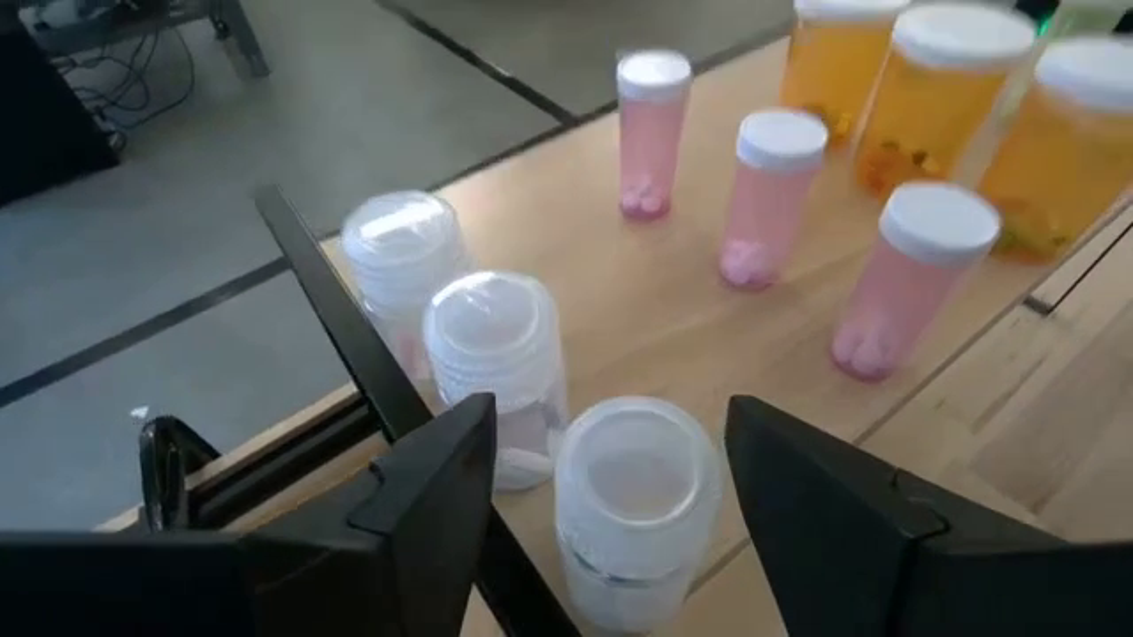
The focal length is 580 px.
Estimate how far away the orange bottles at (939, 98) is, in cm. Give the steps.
Real span: about 4.5 cm
Edges: (884, 62), (980, 126)
Span in pixels = sqrt((980 - 884)^2 + (126 - 62)^2) = 115 px
Distance from the camera = focal length * real span / span in pixels = 580 * 4.5 / 115 = 22.7 cm
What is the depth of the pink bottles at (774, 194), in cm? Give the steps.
Real span: about 6.4 cm
Edges: (761, 288), (786, 109)
Span in pixels = sqrt((786 - 761)^2 + (288 - 109)^2) = 181 px
Distance from the camera = focal length * real span / span in pixels = 580 * 6.4 / 181 = 20.5 cm
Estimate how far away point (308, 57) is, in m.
2.560
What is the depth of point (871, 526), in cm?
6.6
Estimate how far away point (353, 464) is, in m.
0.343
